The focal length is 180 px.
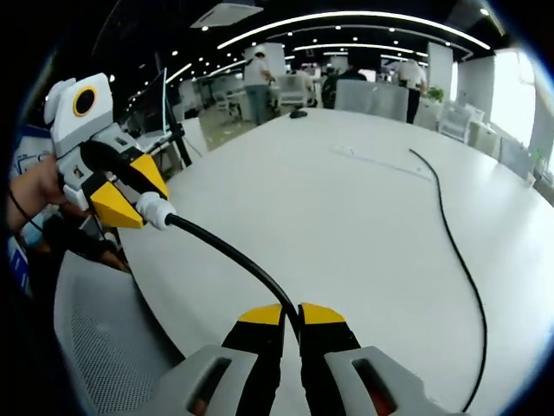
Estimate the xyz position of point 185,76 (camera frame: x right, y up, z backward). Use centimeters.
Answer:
(-305.2, 424.7, -375.5)

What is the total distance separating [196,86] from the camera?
13.223ft

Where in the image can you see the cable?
(227, 250)

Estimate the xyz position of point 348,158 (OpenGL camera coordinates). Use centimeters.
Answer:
(17.8, 16.2, -47.9)

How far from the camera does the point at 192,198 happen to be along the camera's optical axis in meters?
0.431

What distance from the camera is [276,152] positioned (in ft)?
1.814

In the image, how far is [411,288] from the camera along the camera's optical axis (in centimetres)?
19.6

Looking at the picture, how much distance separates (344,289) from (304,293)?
0.179 feet

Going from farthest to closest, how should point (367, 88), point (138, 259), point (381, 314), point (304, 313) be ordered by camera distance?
point (367, 88), point (138, 259), point (381, 314), point (304, 313)

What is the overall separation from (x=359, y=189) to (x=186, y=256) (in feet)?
1.218

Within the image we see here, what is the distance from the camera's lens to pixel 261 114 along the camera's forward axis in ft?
10.640

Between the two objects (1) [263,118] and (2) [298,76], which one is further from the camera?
(1) [263,118]

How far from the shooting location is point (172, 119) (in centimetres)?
54.5

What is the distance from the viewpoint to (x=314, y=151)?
1.740 feet

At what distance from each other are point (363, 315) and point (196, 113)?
19.546ft

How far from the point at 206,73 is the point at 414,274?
656.1 centimetres

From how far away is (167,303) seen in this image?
0.224m

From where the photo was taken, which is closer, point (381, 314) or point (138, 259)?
point (381, 314)
